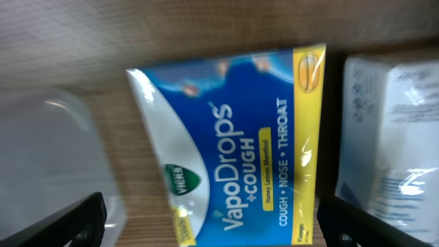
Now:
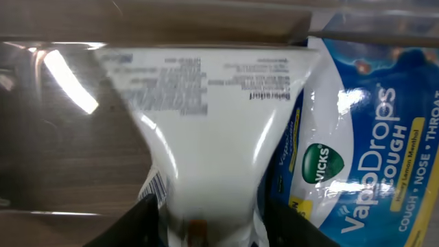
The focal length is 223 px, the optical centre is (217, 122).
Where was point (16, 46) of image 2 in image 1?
out of view
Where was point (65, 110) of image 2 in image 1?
out of view
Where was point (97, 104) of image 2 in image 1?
out of view
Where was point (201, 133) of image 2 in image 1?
out of view
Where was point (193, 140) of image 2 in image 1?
out of view
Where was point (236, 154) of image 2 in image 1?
out of view
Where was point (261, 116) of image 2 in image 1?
out of view
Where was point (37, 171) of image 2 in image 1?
out of view
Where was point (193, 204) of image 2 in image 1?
out of view
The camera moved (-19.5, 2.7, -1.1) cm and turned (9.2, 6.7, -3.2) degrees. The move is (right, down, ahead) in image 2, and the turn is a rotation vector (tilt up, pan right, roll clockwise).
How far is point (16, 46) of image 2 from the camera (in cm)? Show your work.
Same point in image 1: out of view, so can't triangulate
Estimated depth ≈ 12.6 cm
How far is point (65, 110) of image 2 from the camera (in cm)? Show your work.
Same point in image 1: out of view, so can't triangulate
Estimated depth ≈ 13.5 cm
